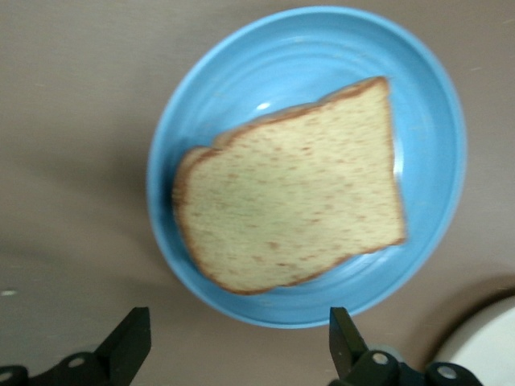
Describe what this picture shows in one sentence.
A slice of bread with a brown crust sits on a round blue plate on a grayish-brown surface, with two black gripper fingers at the bottom and part of a white round object in the lower right corner.

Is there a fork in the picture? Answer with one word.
No

if the hand moves 1.1 centimeters straight ahead, does it still fall short of the toast at (298, 188)
Yes

I need to know whether the plate at (188, 112) is less than 6.2 centimeters from the hand's fingertips.
No

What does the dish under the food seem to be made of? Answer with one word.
Plastic

